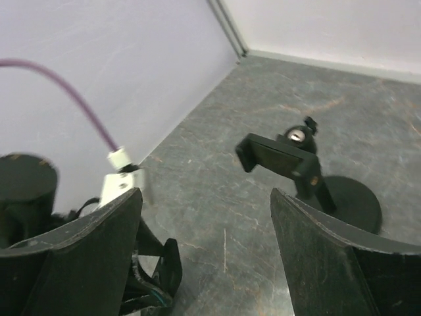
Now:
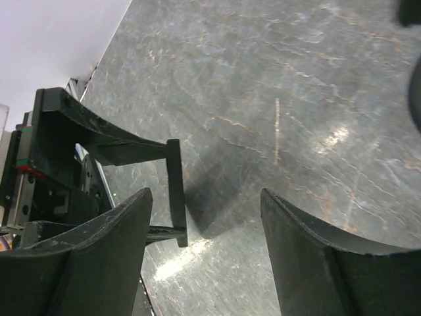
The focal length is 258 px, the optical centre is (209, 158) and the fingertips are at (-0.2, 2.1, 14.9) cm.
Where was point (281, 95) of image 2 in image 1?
[227, 227]
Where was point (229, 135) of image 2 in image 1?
[192, 256]
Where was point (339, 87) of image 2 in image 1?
[259, 220]
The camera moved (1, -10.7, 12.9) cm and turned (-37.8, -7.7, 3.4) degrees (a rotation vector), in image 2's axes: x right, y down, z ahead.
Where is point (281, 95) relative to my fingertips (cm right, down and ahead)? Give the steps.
Same point in image 1: (227, 227)
Lens distortion: small
With the camera's turn undone = (227, 227) rotated by (37.8, 7.7, -3.4) degrees = (264, 46)
Disparity in y = 46 - 95 = -49 px
Pixels from centre = 46 - 158 = -112 px
Depth = (focal length · move down - pixels from centre · move ahead) / disparity = (258 · (-10.7) - (-112) · 12.9) / (-49) = (-2760.6 - (-1444.8)) / (-49) = -1315.8 / (-49) = 26.9 cm
Right of the camera = (x - centre x) · depth / focal length = (281 - 209) · 26.9 / 258 = 7.5 cm
Down from the camera = (y - centre y) · depth / focal length = (95 - 158) · 26.9 / 258 = -6.6 cm
From the fingertips = (right, down, depth) - fingertips = (7.5, -6.6, 26.9) - (-0.2, 2.1, 14.9) = (7.7, -8.7, 12.0) cm
Between the fingers? no
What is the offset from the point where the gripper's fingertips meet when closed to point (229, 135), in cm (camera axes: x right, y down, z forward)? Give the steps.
Same point in image 1: (192, 256)
Lens distortion: small
With the camera's turn undone = (192, 256) rotated by (37.8, 7.7, -3.4) degrees = (229, 79)
Disparity in y = 79 - 135 = -56 px
Pixels from centre = 79 - 158 = -79 px
Depth = (focal length · move down - pixels from centre · move ahead) / disparity = (258 · (-10.7) - (-79) · 12.9) / (-56) = (-2760.6 - (-1019.1)) / (-56) = -1741.5 / (-56) = 31.1 cm
Right of the camera = (x - centre x) · depth / focal length = (229 - 209) · 31.1 / 258 = 2.4 cm
Down from the camera = (y - centre y) · depth / focal length = (135 - 158) · 31.1 / 258 = -2.8 cm
From the fingertips = (right, down, depth) - fingertips = (2.4, -2.8, 31.1) - (-0.2, 2.1, 14.9) = (2.6, -4.9, 16.2) cm
Between the fingers? no
